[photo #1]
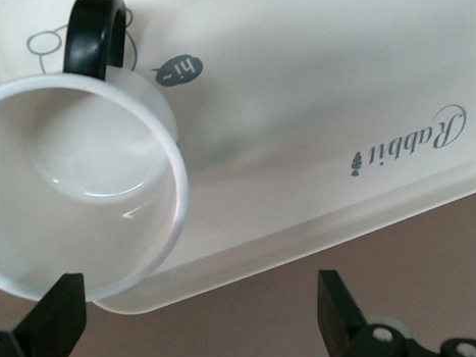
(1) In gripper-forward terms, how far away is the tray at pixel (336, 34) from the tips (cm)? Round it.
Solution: Along the tool axis, the tray at pixel (336, 34) sits beyond the tool tip by 9 centimetres.
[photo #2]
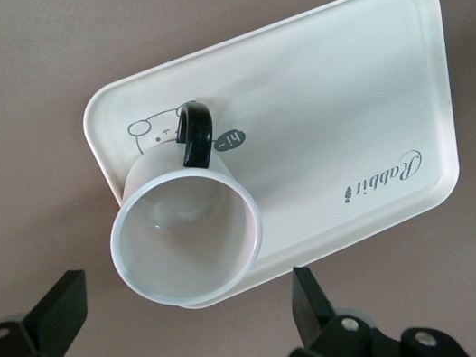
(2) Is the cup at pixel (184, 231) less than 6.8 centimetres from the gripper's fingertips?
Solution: no
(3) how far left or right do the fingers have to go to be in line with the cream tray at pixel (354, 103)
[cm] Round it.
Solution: Measured left/right from the fingertips, the cream tray at pixel (354, 103) sits 14 centimetres right.
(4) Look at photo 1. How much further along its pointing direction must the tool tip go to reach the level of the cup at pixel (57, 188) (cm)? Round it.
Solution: Along the tool axis, the cup at pixel (57, 188) sits beyond the tool tip by 7 centimetres.
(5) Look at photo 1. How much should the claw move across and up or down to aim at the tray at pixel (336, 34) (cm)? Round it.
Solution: To center the tray at pixel (336, 34) on the tool axis, the gripper moves 8 centimetres right and 11 centimetres up.
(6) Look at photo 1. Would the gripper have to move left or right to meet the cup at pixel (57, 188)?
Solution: Relative to the end effector, the cup at pixel (57, 188) falls on the left.
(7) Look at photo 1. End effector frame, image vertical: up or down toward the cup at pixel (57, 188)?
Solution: In image space, the end effector points at the cup at pixel (57, 188) after moving up.
